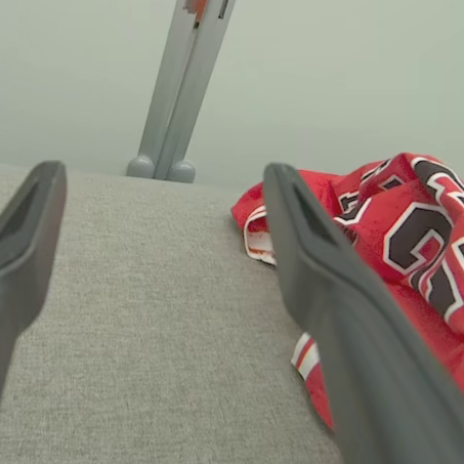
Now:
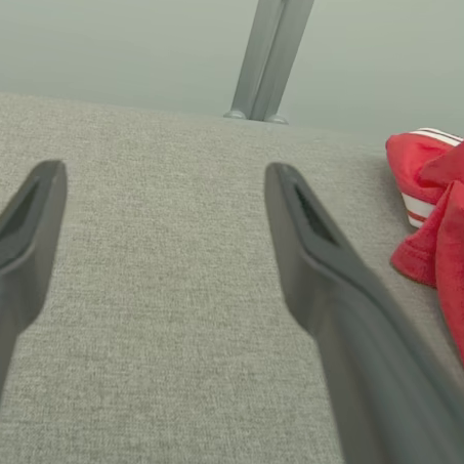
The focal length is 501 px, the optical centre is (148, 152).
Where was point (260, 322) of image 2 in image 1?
[121, 445]
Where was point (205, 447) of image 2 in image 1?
out of view
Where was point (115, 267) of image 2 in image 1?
out of view
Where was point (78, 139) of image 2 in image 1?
out of view
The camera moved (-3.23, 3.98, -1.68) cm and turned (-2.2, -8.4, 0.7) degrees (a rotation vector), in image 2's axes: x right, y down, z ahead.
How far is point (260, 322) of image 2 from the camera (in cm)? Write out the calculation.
Match in image 1: (121, 445)
Lens distortion: small
Corrected for the turn = (121, 445) rotated by (2.2, 8.4, -0.7) degrees = (198, 420)
Parallax in y = 420 − 322 = 98 px
Pixels from centre = 420 − 152 = 268 px
Depth = (focal length × move down − pixels from centre × move ahead) / parallax = (501 × 3.98 − 268 × (-1.68)) / 98 = (1993.98 − (-450.24)) / 98 = 2444.22 / 98 = 24.9 cm
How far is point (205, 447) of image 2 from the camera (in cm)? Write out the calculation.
Match in image 1: out of view, so can't triangulate
Estimated depth ≈ 19.2 cm
